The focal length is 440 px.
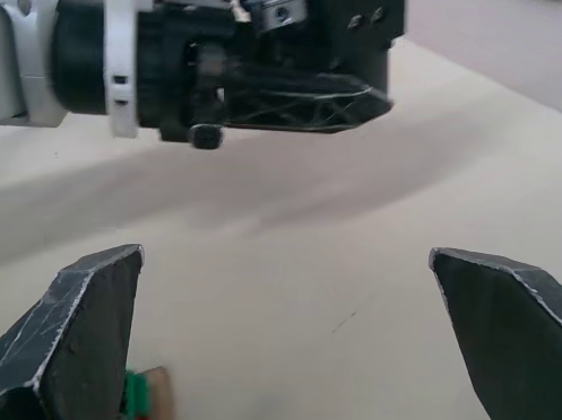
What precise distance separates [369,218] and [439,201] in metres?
0.038

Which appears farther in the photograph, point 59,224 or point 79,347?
point 59,224

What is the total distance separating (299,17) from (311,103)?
0.031 metres

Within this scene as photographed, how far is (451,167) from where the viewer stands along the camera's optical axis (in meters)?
0.243

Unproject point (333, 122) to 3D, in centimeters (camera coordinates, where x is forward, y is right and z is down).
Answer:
(17.9, 2.1, -3.5)

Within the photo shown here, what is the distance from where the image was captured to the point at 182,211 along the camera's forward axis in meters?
0.222

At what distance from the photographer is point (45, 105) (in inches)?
6.50

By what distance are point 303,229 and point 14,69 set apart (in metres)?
0.135

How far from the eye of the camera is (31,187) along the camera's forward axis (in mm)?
237

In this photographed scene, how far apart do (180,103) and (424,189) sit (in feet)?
0.438

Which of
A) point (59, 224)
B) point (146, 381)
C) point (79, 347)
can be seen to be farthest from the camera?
point (59, 224)

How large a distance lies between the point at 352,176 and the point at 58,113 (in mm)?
144

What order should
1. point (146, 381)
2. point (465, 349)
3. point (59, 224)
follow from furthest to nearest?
point (59, 224)
point (146, 381)
point (465, 349)

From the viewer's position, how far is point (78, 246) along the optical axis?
20.8cm

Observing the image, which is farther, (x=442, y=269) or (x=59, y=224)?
(x=59, y=224)

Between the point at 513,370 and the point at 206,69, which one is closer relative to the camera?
the point at 513,370

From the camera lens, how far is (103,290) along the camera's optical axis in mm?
78

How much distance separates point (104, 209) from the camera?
0.736 ft

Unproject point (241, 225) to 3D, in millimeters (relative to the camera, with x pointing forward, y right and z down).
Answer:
(214, -18, 7)

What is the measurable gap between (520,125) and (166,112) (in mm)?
217

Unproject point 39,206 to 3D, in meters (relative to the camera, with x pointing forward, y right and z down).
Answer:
(0.227, -0.126, -0.002)

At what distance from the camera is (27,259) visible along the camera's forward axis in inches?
7.97

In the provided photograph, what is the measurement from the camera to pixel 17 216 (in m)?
0.222
